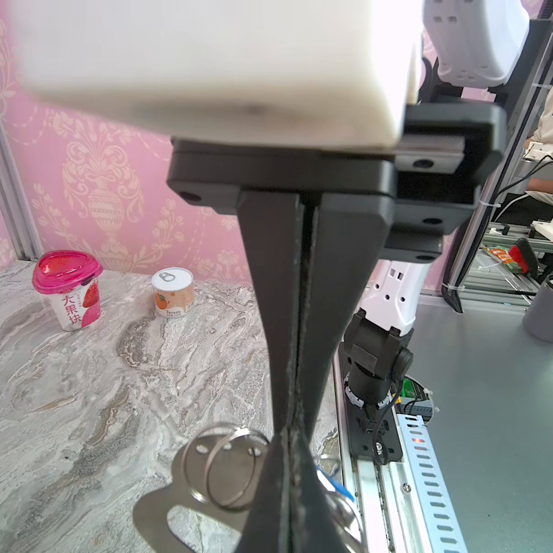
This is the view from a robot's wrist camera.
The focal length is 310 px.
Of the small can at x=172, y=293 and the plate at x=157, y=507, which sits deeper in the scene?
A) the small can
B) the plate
A
